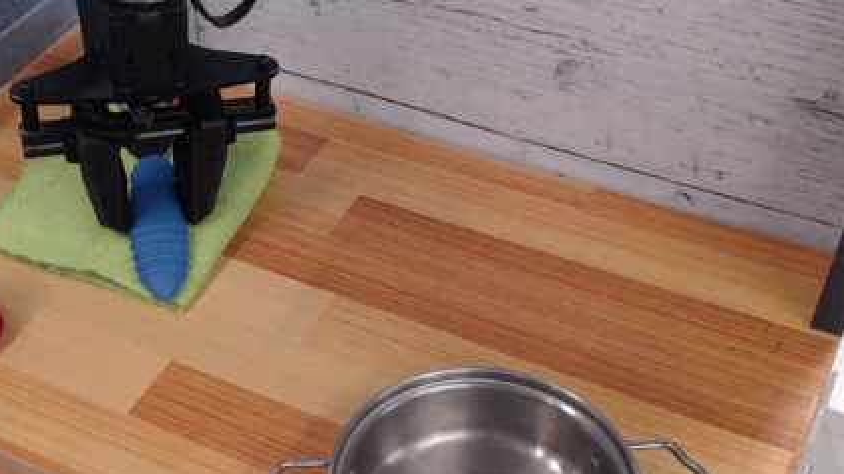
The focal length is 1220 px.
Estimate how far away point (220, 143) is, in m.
0.478
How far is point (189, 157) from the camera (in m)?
0.485
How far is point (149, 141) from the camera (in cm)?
47.8
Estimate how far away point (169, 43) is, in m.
0.443
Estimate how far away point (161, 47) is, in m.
0.443
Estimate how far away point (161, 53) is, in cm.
44.5
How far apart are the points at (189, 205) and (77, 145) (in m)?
0.060
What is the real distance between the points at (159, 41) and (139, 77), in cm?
1.6
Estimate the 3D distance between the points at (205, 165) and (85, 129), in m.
0.050
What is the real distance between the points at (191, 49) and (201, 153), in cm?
4.1
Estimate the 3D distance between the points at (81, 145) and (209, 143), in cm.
5.0
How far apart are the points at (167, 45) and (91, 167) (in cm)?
5.8
